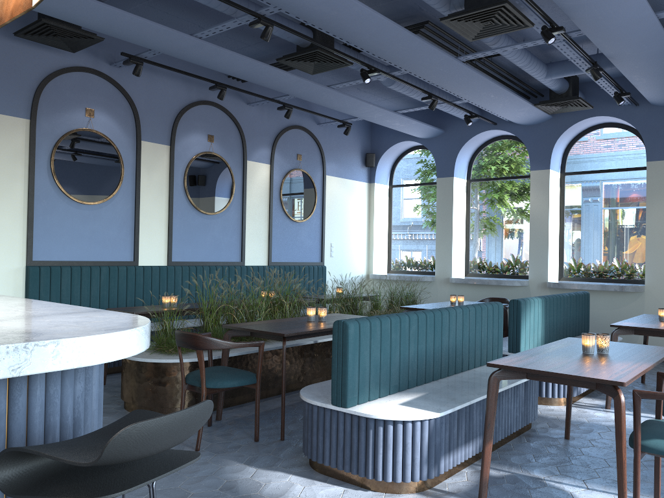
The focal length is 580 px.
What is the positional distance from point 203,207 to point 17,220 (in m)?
2.39

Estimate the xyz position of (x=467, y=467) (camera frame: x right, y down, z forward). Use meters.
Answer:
(0.86, 1.38, 3.65)

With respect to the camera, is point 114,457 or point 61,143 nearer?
point 114,457

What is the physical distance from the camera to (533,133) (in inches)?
346

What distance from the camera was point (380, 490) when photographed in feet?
10.6

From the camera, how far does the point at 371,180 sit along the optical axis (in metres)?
10.7

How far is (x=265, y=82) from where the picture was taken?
6871 millimetres

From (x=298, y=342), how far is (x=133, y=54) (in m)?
4.07

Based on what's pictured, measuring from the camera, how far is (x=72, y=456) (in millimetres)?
1323

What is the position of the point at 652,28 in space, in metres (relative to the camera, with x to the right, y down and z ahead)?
(2.88, -1.99, 5.17)

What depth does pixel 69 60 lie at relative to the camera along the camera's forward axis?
6.33m

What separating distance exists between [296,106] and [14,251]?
15.8ft

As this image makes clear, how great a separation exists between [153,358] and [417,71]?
4118 mm

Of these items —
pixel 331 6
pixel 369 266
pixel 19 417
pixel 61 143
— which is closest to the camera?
pixel 19 417

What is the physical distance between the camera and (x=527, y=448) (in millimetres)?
4034

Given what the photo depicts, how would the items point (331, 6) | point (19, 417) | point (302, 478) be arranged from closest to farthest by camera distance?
1. point (19, 417)
2. point (302, 478)
3. point (331, 6)

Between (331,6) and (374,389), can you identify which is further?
(331,6)

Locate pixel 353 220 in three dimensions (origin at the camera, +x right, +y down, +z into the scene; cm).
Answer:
(39, -52, 1035)

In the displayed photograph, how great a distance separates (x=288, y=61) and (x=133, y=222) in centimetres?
267

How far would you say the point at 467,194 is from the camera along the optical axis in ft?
32.8

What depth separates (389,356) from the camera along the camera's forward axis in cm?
361

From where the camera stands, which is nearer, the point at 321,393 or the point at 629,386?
the point at 321,393

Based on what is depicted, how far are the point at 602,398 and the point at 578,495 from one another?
8.53 feet
